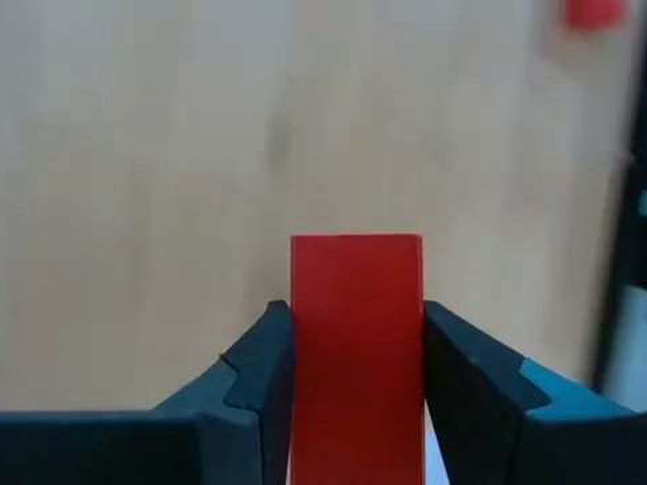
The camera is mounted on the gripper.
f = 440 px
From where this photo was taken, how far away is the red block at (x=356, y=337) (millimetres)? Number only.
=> 91
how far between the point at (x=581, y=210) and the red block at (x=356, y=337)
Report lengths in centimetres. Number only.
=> 27.9
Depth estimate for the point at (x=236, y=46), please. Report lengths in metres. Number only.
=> 0.197
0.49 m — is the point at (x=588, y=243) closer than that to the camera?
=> Yes.
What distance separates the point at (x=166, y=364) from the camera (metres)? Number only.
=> 0.195
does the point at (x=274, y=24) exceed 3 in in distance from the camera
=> Yes.
